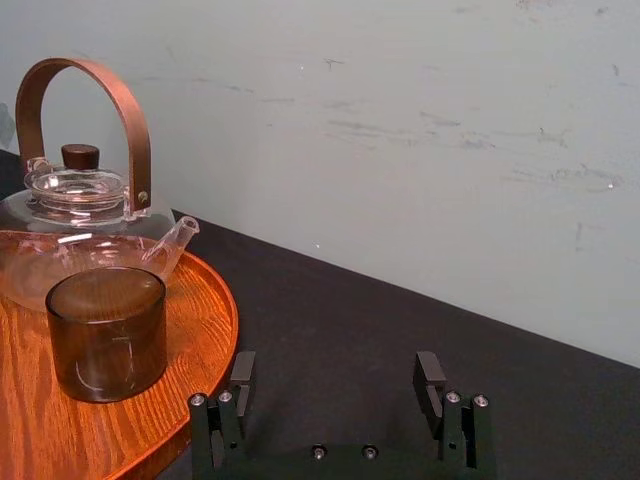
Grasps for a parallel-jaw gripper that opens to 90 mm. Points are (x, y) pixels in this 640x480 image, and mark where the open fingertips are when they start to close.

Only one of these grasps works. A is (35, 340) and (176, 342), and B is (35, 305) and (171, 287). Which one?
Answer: A

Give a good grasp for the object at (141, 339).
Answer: [[27, 344], [182, 321]]

